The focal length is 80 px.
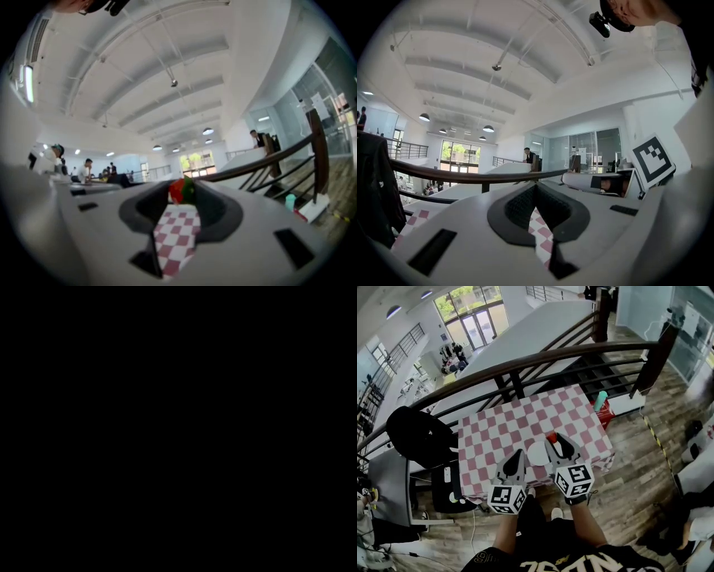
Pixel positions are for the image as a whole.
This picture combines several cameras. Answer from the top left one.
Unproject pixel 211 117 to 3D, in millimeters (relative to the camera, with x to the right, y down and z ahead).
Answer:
(2038, -1602, 5350)

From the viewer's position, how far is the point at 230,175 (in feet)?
1.955

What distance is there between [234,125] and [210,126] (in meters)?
2.345

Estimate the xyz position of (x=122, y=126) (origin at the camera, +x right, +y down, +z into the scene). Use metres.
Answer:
(-3.315, -0.878, 4.176)

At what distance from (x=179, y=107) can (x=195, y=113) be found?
3.276ft

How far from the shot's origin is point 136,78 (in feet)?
6.939

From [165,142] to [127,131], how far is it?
9.545ft

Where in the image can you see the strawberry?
(182, 191)

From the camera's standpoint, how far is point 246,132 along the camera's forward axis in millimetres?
2864

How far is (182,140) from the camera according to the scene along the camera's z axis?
20.891 feet

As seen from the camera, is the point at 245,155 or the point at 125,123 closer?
the point at 245,155

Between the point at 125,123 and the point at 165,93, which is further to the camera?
the point at 125,123

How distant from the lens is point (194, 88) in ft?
10.001

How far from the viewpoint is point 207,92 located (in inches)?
132.13

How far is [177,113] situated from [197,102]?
127.1 cm

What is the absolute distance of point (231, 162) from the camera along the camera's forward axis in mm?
1872

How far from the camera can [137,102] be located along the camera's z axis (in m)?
3.187

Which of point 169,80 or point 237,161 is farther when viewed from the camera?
point 169,80
